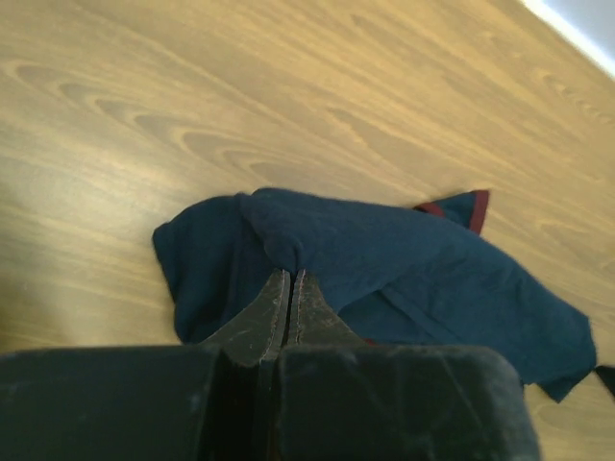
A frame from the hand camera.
At what distance from the camera does pixel x=86, y=235 appear? Round it. Don't use digits.
=> eleven inches
Let me know the depth of pixel x=516, y=192. Round it. Don't use digits.
=> seventeen inches
depth from camera for pixel x=119, y=259
Round it. Don't use digits.
=> eleven inches
Need depth of pixel x=273, y=312 from the camera. Round it. Don't use digits.
=> four inches
Report the depth value at pixel x=463, y=152. Round it. Don't use digits.
=> sixteen inches
Is pixel x=538, y=388 less than 7 inches from the camera? Return a boolean.
=> false
